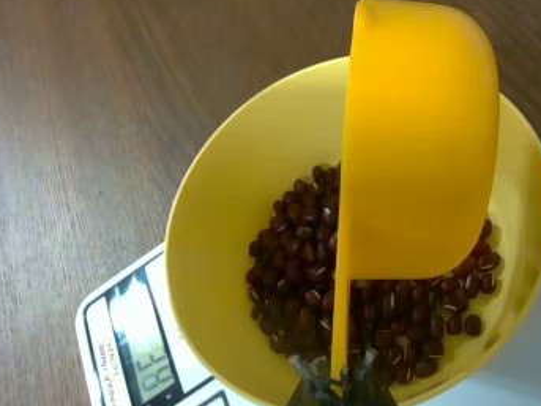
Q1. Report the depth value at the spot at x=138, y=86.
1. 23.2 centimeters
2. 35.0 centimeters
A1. 2

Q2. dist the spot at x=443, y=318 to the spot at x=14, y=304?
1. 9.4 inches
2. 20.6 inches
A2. 1

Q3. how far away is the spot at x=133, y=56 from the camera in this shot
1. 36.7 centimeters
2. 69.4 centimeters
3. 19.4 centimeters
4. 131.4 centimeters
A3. 1

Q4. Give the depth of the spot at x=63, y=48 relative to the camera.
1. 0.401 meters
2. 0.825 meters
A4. 1

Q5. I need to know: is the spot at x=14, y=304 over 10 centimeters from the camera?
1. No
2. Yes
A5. 2

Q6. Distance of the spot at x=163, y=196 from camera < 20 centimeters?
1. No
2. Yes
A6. 1

